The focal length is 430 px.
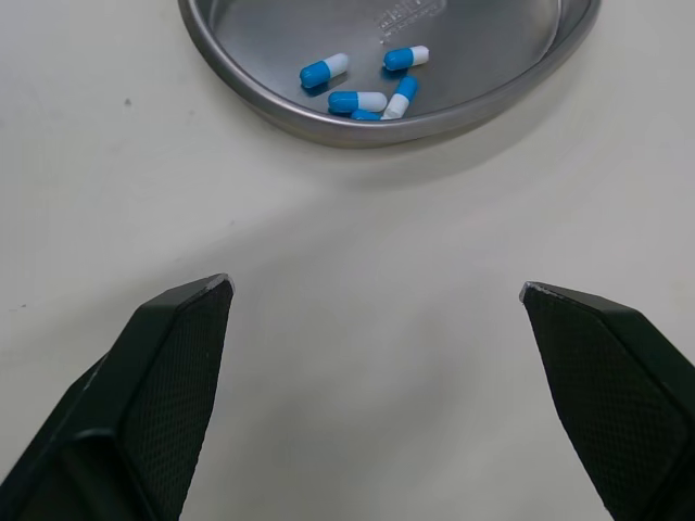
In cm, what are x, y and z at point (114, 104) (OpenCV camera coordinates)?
(-8.3, -5.6, 15.0)

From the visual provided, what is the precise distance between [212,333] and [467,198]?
111mm

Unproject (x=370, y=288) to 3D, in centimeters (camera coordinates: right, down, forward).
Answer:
(0.8, 0.9, 14.5)

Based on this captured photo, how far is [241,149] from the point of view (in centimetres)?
15.3

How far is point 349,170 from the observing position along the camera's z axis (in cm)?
15.7

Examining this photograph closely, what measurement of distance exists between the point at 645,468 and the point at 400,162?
0.123m

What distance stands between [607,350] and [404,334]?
72 millimetres

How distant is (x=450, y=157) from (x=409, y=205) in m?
0.027

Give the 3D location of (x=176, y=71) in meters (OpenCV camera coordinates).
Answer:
(-0.064, -0.072, 0.157)

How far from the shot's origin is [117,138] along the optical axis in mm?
147

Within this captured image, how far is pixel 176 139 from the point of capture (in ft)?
0.494

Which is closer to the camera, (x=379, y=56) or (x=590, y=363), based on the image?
(x=590, y=363)

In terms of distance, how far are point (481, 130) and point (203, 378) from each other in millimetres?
142

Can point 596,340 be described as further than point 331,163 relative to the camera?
No

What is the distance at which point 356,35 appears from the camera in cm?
17.2

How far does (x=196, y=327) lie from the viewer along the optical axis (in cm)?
7.7

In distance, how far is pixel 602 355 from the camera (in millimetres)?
71

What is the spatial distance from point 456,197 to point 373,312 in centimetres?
5.6

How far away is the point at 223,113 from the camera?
15.6 cm

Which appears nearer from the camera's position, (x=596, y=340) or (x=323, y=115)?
(x=596, y=340)

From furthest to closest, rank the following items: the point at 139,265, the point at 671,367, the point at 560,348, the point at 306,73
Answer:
the point at 306,73 > the point at 139,265 > the point at 560,348 > the point at 671,367

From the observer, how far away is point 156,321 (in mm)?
68

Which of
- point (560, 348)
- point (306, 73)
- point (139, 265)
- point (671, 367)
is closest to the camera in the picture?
point (671, 367)
